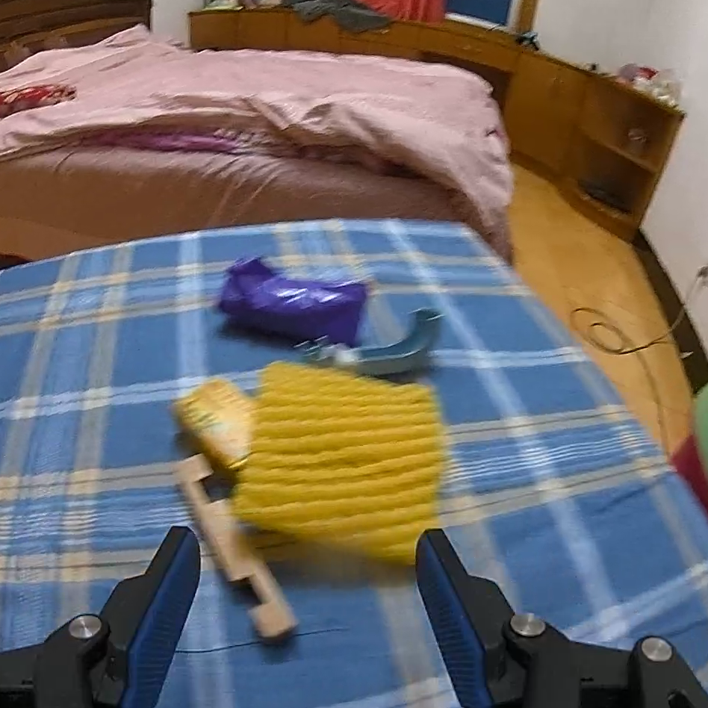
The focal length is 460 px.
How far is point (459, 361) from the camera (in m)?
0.235
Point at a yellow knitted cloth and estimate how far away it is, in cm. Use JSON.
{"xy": [346, 458], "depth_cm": 16.4}
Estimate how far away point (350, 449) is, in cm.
16.7
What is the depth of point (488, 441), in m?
0.201
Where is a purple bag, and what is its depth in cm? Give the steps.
Pixel: (300, 310)
Endpoints: (223, 286), (359, 319)
Size in the image = sqrt((359 - 223)^2 + (319 - 286)^2) = 140 px
Physical size ≈ 7.2 cm
Distance from the camera = focal length * physical size / size in the image = 460 * 7.2 / 140 = 23.7 cm
